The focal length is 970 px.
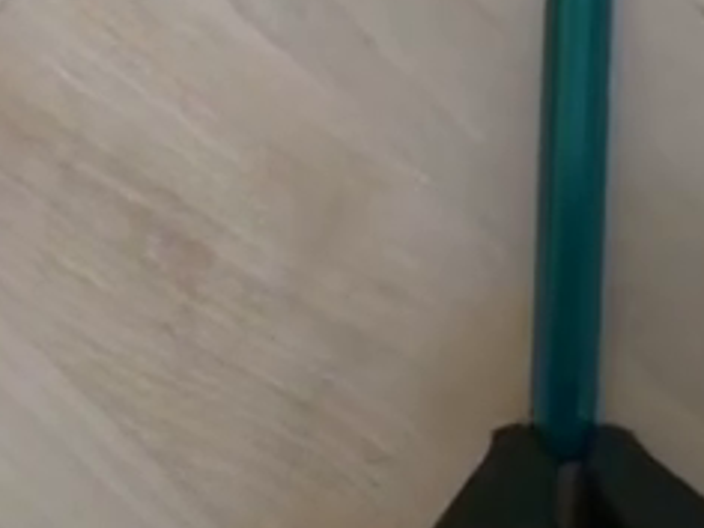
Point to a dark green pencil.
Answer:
(574, 93)

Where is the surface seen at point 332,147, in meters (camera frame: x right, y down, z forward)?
(-0.002, -0.013, 0.111)

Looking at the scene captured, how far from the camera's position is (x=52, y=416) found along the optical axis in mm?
119

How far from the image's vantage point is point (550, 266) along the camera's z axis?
10.3 centimetres

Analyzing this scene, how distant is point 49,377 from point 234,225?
0.096 ft

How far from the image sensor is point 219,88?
0.12 metres

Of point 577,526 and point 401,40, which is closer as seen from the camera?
point 577,526

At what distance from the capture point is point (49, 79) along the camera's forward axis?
0.394 feet

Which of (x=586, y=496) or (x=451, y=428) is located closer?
(x=586, y=496)

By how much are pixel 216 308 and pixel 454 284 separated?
0.03 metres

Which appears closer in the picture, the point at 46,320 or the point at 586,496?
the point at 586,496

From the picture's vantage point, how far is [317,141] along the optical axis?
11.2 centimetres

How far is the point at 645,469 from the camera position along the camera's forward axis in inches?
3.49

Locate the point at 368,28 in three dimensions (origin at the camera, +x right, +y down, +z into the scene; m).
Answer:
(0.002, -0.027, 0.111)

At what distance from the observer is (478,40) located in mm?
108

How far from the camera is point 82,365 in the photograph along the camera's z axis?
0.12 metres

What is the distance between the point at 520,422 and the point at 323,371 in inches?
0.91

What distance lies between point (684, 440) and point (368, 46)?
0.185 ft
